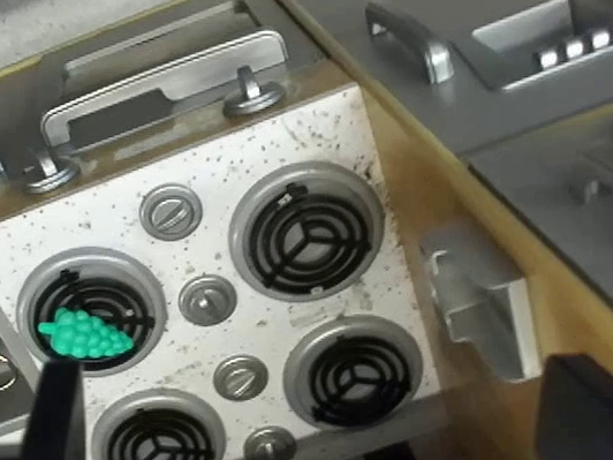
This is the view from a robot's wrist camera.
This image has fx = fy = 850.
Query: What's the distance between the green grapes @ [84, 332] and the point at [437, 164]?
(a) 1307 mm
(b) 318 mm
(c) 509 mm
(d) 816 mm
Result: b
Query: What's the distance between the point at [500, 239] and the point at [210, 54]?
(a) 712 mm
(b) 389 mm
(c) 1303 mm
Result: b
Query: What's the distance between the point at [135, 406] and the point at [531, 156]?
(a) 436 mm
(b) 3592 mm
(c) 881 mm
(d) 1779 mm
Result: a
Query: What's the distance between the point at [121, 13] and the point at [141, 235]?
(a) 158 mm
(b) 1083 mm
(c) 300 mm
(d) 570 mm
Result: d
Query: What's the camera depth reading for the point at [121, 13]?
(a) 2135 mm
(b) 1177 mm
Result: b
Query: Give the depth of the point at [210, 54] relative to the camera.
(a) 790 mm
(b) 436 mm
(c) 1430 mm
(d) 2589 mm
Result: a
Query: Range to the green grapes @ [84, 332]?
(a) 1247 mm
(b) 689 mm
Result: b
